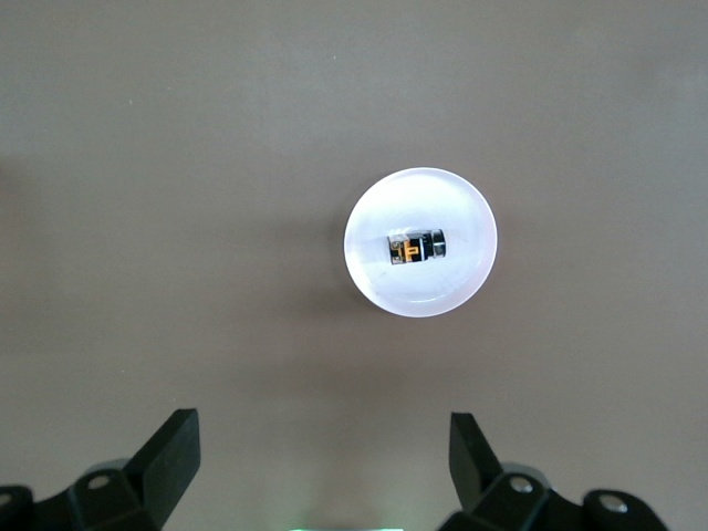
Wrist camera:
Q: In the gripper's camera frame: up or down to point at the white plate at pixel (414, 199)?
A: Up
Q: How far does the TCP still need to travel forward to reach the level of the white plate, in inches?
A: About 14.6 in
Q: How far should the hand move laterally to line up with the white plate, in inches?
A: 3.3 in right
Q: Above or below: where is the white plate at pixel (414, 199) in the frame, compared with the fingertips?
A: Above
